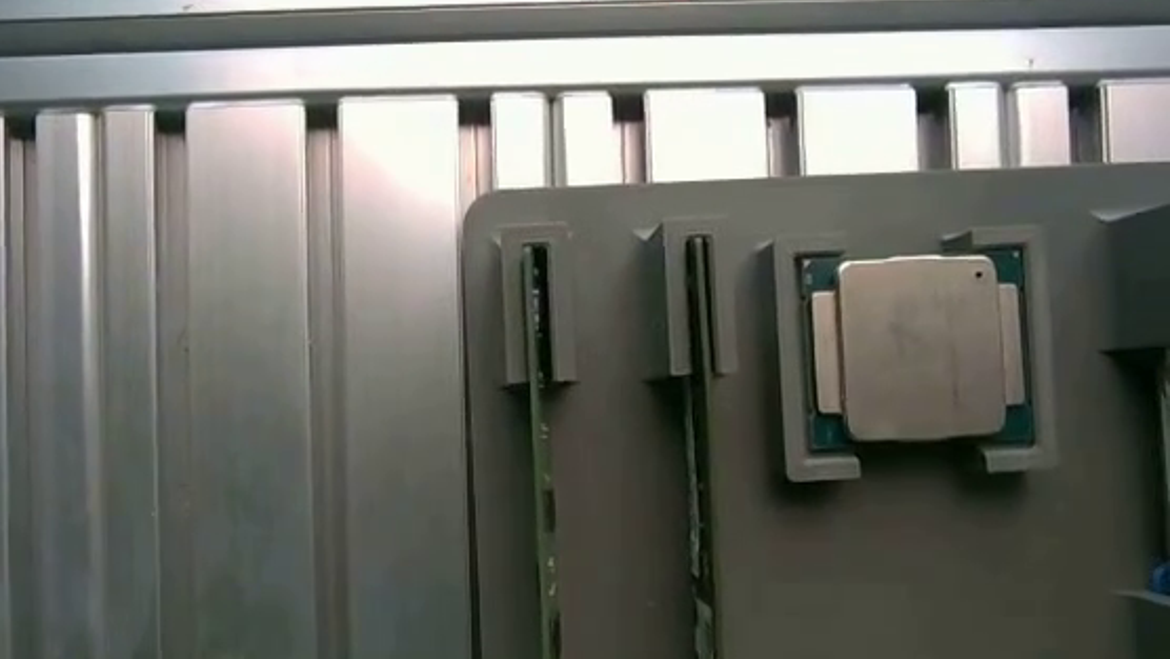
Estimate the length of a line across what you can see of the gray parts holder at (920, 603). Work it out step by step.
Real size ≈ 16.8 cm
Opposite edges: (474, 522), (1147, 497)
Size in the image = √((1147 - 474)² + (522 - 497)²) = 673 px
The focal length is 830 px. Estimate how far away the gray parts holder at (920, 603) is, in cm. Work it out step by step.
Depth = focal length · real size / size in the image = 830 · 16.8 / 673 = 20.7 cm
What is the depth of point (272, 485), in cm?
21.2
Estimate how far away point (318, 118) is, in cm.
21.8
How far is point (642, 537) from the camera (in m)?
0.204
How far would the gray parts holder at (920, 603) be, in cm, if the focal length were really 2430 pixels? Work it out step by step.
Depth = focal length · real size / size in the image = 2430 · 16.8 / 673 = 60.7 cm
